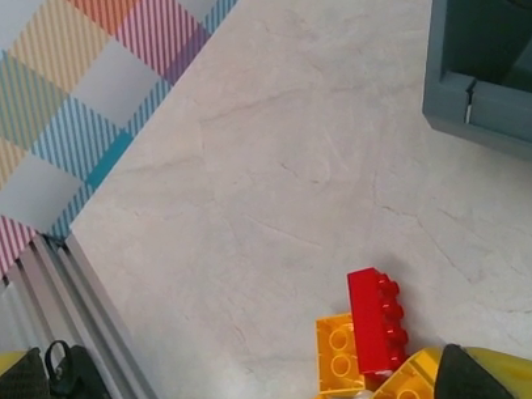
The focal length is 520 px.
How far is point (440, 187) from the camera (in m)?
0.354
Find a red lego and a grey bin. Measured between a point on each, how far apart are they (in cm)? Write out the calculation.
Red lego: at (376, 310), depth ≈ 31.0 cm
Grey bin: at (519, 111), depth ≈ 28.2 cm
Offset in the image plane ≈ 13.7 cm
Depth offset = 31.0 - 28.2 = 2.8 cm
Total distance = √(offset in the image plane² + depth offset²) = √(13.7² + 2.8²) = 14.0 cm
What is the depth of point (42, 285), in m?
0.613
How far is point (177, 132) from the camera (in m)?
0.578
